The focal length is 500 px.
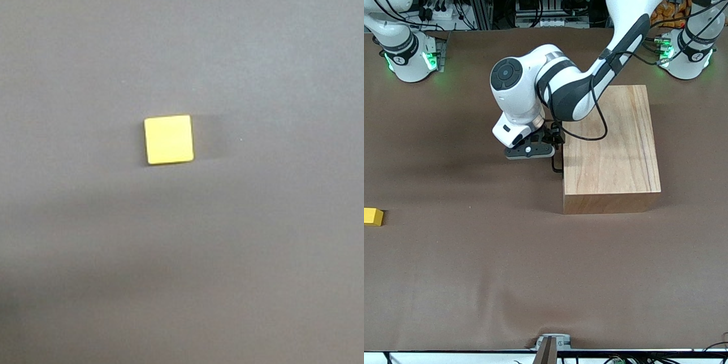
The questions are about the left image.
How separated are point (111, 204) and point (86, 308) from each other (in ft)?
0.452

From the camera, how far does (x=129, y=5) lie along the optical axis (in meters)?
0.584

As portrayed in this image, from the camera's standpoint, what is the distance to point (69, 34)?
1.938ft

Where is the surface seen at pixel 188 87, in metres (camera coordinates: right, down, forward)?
(0.009, -0.109, 0.592)

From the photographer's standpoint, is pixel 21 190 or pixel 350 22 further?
pixel 21 190

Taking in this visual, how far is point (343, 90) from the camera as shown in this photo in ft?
1.920

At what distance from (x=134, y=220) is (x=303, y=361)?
0.280m

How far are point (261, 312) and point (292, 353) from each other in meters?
0.067

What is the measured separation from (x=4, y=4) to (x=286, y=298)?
48.3 cm

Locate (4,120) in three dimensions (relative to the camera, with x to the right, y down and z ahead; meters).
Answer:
(-0.210, -0.073, 0.606)

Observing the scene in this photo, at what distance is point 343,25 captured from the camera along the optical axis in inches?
22.68

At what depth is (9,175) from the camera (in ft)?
2.015

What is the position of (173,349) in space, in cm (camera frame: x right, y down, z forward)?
(-1.1, 21.3, 63.3)

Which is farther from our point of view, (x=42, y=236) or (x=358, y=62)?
(x=42, y=236)

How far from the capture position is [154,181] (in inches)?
23.92

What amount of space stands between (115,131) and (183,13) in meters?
0.157

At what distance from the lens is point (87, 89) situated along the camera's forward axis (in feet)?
1.961

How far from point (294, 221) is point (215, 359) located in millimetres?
204

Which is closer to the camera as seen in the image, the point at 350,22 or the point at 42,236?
the point at 350,22

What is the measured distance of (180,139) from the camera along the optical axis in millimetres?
557

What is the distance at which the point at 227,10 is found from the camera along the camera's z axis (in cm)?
58.0
